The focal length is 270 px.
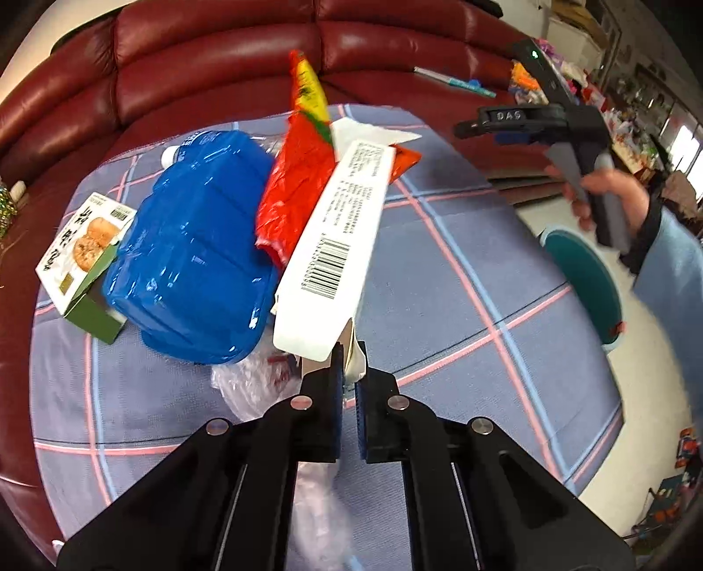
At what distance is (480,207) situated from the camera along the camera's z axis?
26.3 centimetres

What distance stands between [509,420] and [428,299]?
0.11 meters

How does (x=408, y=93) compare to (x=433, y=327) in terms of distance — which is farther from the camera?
(x=408, y=93)

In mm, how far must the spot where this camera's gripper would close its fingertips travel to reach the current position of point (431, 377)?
73

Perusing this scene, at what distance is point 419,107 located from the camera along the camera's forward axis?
1.846 feet

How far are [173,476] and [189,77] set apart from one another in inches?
37.28

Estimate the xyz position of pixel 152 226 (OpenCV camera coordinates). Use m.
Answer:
(-0.108, -0.032, 0.120)

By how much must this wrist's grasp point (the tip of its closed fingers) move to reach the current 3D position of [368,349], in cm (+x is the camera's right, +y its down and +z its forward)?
(1.4, 0.8, 4.4)

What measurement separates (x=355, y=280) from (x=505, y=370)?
0.14 m

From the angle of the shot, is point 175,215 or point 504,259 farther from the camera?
point 504,259

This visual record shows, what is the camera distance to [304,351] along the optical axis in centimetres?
9.9

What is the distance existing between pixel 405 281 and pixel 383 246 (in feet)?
0.12

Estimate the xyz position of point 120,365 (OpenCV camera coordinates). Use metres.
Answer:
(-0.174, 0.062, 0.146)

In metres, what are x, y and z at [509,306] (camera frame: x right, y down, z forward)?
(0.139, 0.019, 0.201)

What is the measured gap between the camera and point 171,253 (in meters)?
0.10

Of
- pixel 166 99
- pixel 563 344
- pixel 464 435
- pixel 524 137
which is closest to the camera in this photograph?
pixel 464 435

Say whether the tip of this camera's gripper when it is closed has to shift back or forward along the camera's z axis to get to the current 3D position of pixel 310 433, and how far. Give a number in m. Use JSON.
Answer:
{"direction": "back", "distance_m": 0.062}

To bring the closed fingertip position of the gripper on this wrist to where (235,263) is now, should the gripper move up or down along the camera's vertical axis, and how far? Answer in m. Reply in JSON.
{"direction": "up", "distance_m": 0.045}

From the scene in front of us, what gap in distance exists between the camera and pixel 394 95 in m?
0.59

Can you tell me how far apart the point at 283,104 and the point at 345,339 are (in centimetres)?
61.1

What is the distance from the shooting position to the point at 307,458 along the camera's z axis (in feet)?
0.21

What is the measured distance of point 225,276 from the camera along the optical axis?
0.385 ft

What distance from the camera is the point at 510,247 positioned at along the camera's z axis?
0.777 feet

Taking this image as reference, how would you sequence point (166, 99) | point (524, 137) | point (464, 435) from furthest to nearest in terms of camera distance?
point (166, 99), point (524, 137), point (464, 435)

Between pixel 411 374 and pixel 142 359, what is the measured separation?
0.639 feet

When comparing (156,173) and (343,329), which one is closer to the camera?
(343,329)

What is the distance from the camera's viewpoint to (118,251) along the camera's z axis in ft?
0.42
